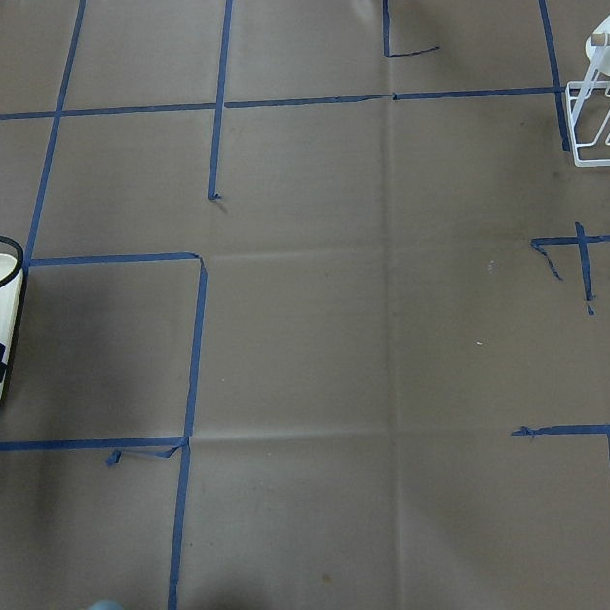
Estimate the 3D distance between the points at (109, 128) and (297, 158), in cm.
28.5
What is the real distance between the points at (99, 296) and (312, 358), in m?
0.29
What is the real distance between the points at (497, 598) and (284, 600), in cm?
22.4
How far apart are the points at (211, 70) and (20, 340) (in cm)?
46.8
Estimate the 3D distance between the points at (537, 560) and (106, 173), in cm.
74.0
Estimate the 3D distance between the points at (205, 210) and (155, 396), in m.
0.25
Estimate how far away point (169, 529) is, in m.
0.76
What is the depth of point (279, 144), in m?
0.96
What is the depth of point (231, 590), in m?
0.73
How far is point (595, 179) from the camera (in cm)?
91.2
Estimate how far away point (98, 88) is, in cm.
102.2
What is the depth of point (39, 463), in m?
0.80
